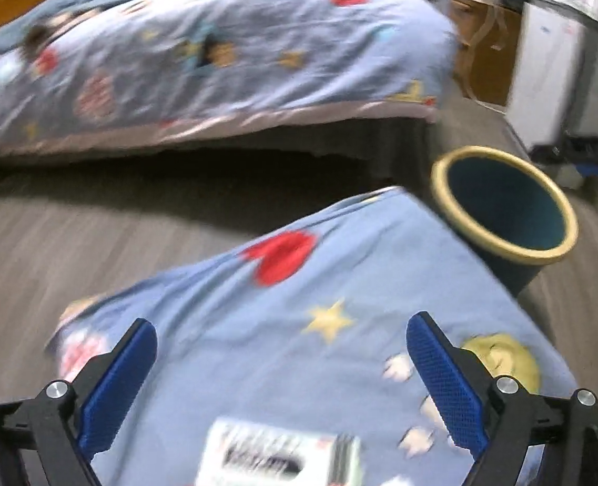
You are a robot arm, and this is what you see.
[request] Find the depth of the grey wood floor @ <73, 241>.
[reply] 29.4 in
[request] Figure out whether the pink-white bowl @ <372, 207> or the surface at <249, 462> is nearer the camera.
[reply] no pink-white bowl visible
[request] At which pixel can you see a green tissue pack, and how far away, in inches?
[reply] can't see any green tissue pack
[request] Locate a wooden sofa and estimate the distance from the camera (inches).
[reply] wooden sofa not found
[request] What's the distance from my viewpoint to the blue patterned bedcover @ <283, 304>?
[reply] 13.8 in
